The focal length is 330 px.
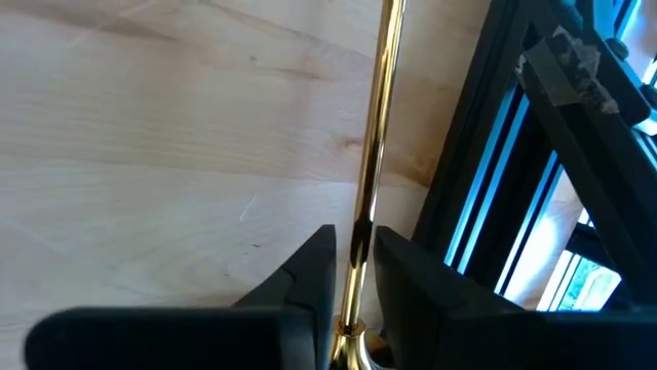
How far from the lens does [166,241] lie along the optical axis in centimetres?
10.6

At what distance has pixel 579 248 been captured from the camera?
279 mm

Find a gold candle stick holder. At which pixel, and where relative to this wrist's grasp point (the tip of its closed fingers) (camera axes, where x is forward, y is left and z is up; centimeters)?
(372, 154), offset (-1.4, -0.2, 2.7)

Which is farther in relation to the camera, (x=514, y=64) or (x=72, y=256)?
(x=514, y=64)

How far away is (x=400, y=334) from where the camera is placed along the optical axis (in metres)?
0.082

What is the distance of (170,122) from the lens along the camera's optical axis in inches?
3.73

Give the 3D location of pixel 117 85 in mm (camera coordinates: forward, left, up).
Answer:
(85, 54, 25)

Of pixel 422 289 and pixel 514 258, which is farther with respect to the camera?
pixel 514 258

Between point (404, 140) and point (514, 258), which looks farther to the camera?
point (514, 258)

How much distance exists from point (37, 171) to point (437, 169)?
146 millimetres

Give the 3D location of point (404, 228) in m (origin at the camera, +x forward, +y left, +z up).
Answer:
(0.162, -0.038, -0.022)

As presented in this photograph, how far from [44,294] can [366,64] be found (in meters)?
0.123

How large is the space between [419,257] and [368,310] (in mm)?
98

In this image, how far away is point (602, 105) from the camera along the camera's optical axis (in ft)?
0.348

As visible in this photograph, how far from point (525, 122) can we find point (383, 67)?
96mm

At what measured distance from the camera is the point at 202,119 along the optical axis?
99mm

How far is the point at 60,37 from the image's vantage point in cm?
7.7

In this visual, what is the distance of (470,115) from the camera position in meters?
0.147
